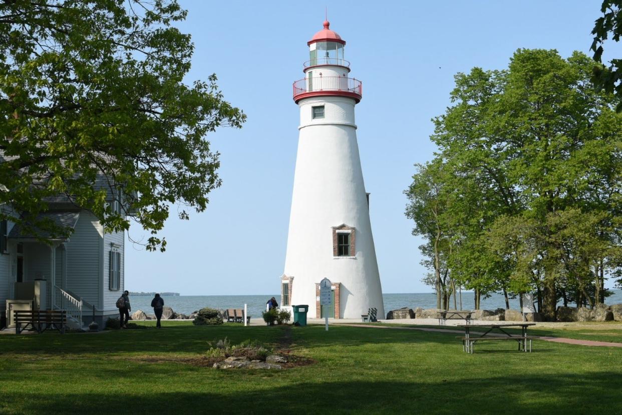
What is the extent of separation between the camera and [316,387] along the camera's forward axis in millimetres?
13398

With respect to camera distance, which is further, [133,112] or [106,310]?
[106,310]

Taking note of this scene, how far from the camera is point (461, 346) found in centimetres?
2139

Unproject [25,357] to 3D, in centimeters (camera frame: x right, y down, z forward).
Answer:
(-679, 356, 1781)

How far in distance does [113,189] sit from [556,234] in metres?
22.8

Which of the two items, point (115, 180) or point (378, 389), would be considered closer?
point (378, 389)

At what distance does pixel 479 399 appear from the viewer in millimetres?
12016

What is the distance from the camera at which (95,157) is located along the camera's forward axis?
2058cm

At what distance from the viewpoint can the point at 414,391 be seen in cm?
1295

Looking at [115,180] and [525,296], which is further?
[525,296]

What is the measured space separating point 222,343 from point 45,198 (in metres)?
16.6

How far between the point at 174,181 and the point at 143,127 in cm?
423

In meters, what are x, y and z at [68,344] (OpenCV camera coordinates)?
(-6.96, 3.94, 21.50)

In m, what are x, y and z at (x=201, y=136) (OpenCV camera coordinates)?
(-3.35, -2.19, 22.92)

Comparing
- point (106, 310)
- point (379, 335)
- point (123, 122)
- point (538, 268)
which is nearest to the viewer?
point (123, 122)

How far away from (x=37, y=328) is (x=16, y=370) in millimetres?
14032

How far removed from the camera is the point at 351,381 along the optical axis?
14.3 metres

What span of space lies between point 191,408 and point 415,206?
159 feet

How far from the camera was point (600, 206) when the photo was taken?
40656 millimetres

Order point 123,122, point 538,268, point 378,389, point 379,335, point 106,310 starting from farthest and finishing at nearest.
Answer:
point 538,268 > point 106,310 > point 379,335 > point 123,122 > point 378,389

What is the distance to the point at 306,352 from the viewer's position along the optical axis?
19875mm

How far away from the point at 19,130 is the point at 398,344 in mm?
12030

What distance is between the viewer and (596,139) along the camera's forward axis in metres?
40.4
